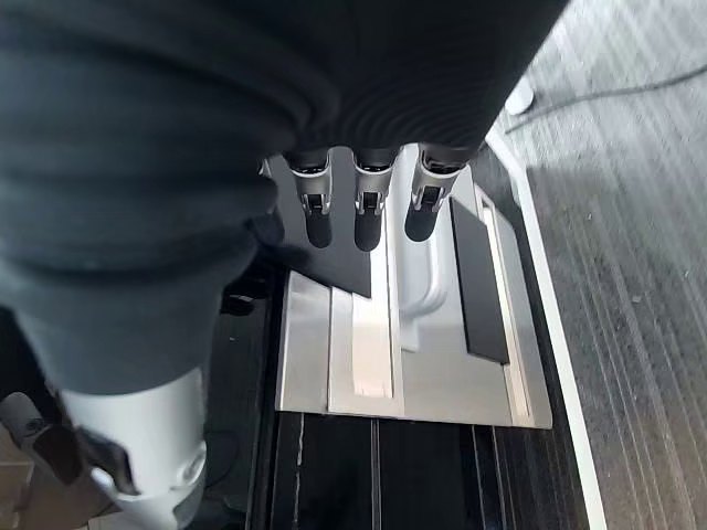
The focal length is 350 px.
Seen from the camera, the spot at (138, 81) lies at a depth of 0.043 metres.
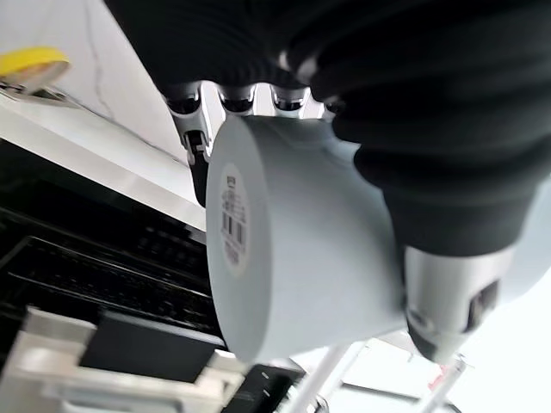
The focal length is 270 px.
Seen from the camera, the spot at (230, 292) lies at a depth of 0.102 metres.
